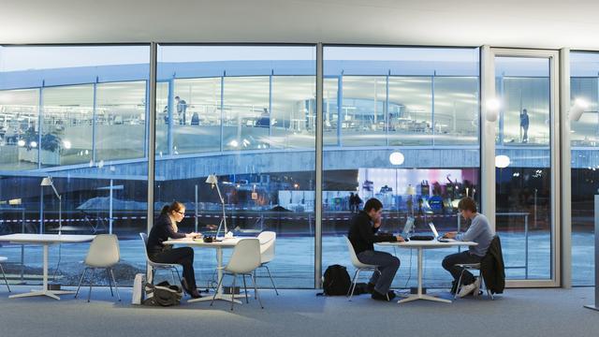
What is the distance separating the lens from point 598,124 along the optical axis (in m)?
9.27

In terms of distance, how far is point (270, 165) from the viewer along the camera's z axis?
29.6ft

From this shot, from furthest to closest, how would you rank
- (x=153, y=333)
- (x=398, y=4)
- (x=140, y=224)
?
1. (x=140, y=224)
2. (x=398, y=4)
3. (x=153, y=333)

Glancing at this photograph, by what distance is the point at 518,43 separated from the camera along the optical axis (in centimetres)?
881

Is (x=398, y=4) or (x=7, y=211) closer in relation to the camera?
(x=398, y=4)

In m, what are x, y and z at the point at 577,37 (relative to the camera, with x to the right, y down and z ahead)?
(3.23, -1.51, 8.45)

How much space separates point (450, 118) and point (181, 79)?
11.2 feet

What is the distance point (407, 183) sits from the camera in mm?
9078

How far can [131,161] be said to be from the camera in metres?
9.05

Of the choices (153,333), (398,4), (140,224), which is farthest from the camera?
(140,224)

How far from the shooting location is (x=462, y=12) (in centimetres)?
737

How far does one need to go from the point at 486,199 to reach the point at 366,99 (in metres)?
1.92

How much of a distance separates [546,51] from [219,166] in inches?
170

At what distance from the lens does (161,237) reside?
780 cm

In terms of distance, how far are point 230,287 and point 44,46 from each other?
12.6 ft

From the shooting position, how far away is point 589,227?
9.19 metres

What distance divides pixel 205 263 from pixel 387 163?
256 centimetres

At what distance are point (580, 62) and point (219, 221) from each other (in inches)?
196

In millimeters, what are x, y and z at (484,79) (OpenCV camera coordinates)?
(2282, -1104, 9008)

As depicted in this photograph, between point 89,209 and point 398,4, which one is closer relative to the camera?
point 398,4

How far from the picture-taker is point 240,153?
9.06m

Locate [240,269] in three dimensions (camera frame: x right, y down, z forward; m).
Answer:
(-0.60, 1.01, 7.34)
